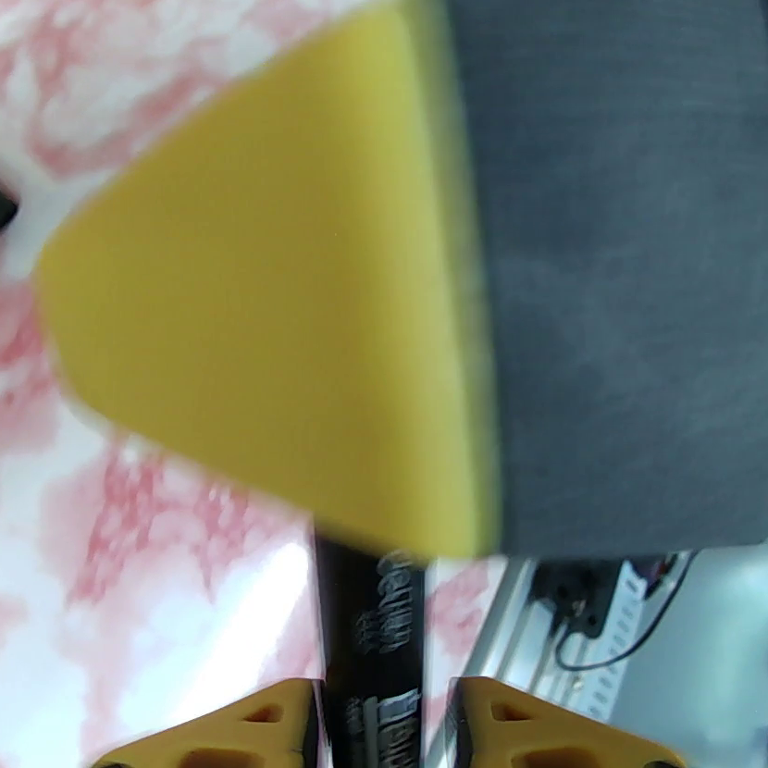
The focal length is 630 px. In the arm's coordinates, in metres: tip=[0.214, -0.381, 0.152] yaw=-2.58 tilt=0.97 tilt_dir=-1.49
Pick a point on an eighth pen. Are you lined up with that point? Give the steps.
Eighth pen: at (388, 621)
Spot straight below the gripper: (351, 683)
Error right in the picture ≈ -0.010 m, ignoring height (the point only appears right of the landing spot because of the viewpoint)
Error up in the picture ≈ 0.011 m
Picture right, in the arm's axes = (cos(yaw), sin(yaw)) = (cos(-2.58), sin(-2.58)) = (-0.846, -0.533)
Picture up, in the arm's axes = (-sin(yaw), cos(yaw)) = (0.533, -0.846)
Move = error right × picture right + error up × picture up = -0.010 × (-0.846, -0.533) + 0.011 × (0.533, -0.846) = (0.014, -0.004) m
New position = tip + move = (0.214, -0.381) + (0.014, -0.004) = (0.228, -0.385) m
Length of the move = √(0.014² + (-0.004)²) = 0.015 m
Lined up (within 0.02 m)? 0.015 < 0.02, so yes
